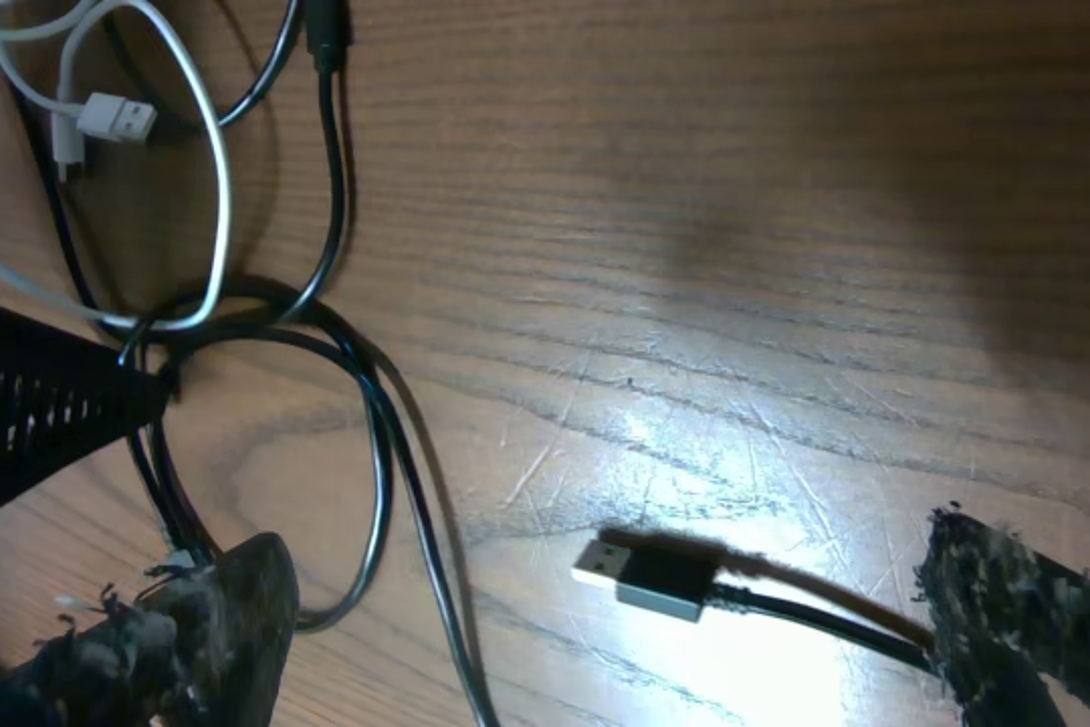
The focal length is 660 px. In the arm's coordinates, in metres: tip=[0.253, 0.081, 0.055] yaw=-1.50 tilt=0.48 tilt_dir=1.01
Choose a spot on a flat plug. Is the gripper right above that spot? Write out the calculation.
Flat plug: pixel (648, 576)
Where the gripper would land: (702, 467)
Offset right in the image ≈ -0.012 m
Offset up in the image ≈ -0.029 m
Image right, in the arm's axes = (cos(yaw), sin(yaw)) = (cos(-1.50), sin(-1.50)) = (0.071, -0.997)
Image up, in the arm's axes = (-sin(yaw), cos(yaw)) = (0.997, 0.071)
Move = offset right × image right + offset up × image up = -0.012 × (0.071, -0.997) + (-0.029) × (0.997, 0.071) = (-0.030, 0.010) m
Goal = tip + move = (0.253, 0.081) + (-0.030, 0.010) = (0.223, 0.091) m
Length of the move = √((-0.030)² + 0.010²) = 0.032 m
Lined up (within 0.02 m)? 0.032 ≥ 0.02, so no
